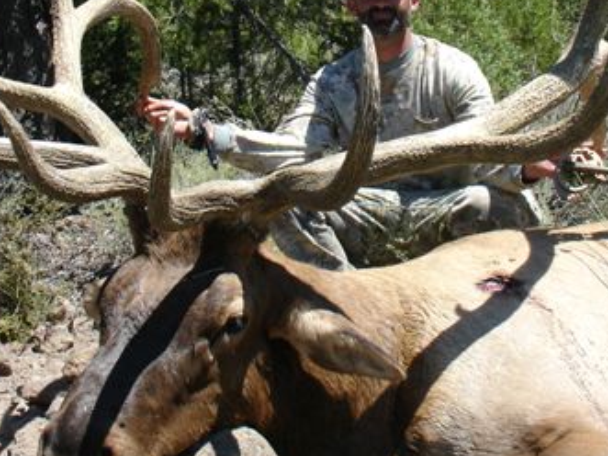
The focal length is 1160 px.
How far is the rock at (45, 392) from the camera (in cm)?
502.0
